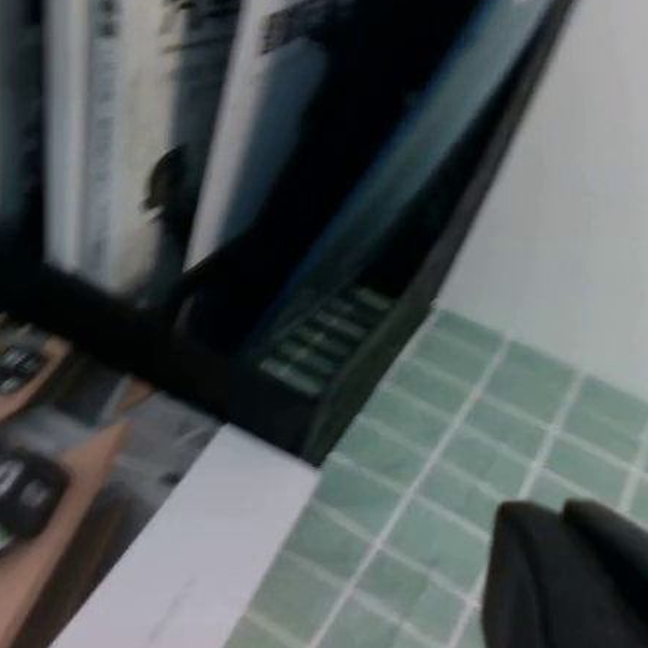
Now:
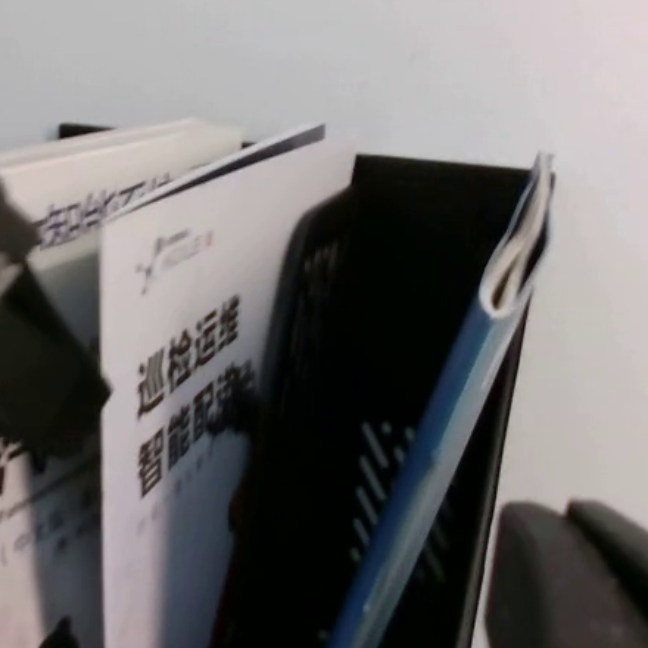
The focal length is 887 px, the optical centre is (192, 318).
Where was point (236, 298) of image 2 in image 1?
out of view
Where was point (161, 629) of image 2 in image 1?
[236, 172]
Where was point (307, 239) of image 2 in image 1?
out of view
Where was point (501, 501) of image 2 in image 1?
[507, 180]
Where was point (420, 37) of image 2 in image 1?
out of view
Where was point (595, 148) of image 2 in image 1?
out of view
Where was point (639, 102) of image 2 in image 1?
out of view
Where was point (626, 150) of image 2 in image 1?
out of view
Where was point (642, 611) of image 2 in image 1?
on the gripper
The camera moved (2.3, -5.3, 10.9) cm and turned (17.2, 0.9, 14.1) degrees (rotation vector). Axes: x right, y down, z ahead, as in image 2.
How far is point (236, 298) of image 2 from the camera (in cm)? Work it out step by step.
In image 1: out of view, so can't triangulate
Depth: about 32.6 cm
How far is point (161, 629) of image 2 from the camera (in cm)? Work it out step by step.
In image 1: (236, 172)
Lens distortion: small
Corrected for the turn = (236, 172) rotated by (-17.2, -0.9, -14.1) degrees = (218, 433)
Parallax in y = 433 - 629 = -196 px
Pixels from centre = 433 - 318 = 115 px
Depth = (focal length * move down - pixels from centre * move ahead) / parallax = (887 * (-5.3) - 115 * 10.9) / (-196) = (-4701.1 - 1253.5) / (-196) = -5954.6 / (-196) = 30.4 cm
